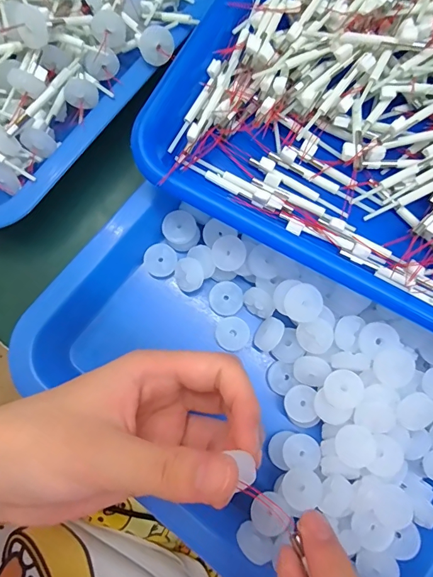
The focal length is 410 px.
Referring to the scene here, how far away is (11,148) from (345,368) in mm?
235

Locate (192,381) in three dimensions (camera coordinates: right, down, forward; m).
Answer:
(-0.010, 0.041, 0.180)

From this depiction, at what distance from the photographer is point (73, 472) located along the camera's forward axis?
0.495 feet

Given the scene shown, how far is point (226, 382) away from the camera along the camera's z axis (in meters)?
0.17

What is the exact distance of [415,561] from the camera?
0.689 ft

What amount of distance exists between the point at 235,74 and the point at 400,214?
123mm

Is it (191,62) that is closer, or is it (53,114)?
(191,62)

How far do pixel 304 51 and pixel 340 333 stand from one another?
158 mm

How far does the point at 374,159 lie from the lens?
22.4 centimetres

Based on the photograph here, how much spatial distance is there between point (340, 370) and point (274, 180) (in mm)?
113

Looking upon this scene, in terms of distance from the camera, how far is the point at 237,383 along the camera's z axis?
0.17 m

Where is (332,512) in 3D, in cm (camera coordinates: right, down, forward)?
(6.0, 11.6, 21.0)

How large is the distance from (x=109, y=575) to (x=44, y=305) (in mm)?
280

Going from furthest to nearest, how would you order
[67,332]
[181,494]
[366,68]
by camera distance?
1. [67,332]
2. [366,68]
3. [181,494]

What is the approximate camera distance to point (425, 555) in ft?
0.69

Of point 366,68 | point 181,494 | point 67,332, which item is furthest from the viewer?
point 67,332

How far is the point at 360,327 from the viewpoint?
22.8 cm

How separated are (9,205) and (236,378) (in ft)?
0.57

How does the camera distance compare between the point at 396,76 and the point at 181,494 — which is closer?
the point at 181,494

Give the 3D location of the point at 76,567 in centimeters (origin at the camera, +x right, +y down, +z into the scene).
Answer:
(-11.9, 23.6, 34.3)

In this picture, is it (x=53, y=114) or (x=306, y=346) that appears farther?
(x=53, y=114)

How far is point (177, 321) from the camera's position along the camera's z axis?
260mm

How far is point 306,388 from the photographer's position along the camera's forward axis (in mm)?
237
